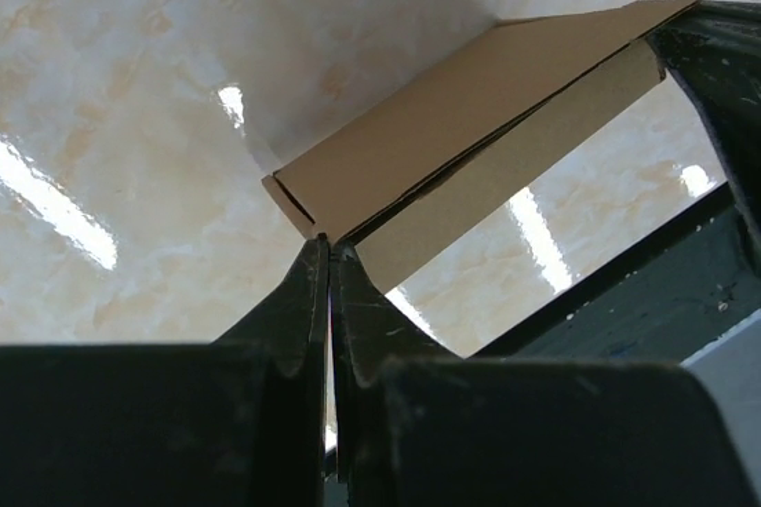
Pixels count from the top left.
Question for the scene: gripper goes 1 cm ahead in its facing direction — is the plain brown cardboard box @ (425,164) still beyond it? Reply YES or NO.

YES

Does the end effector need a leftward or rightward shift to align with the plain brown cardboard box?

right

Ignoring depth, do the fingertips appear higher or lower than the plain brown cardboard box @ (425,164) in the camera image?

lower

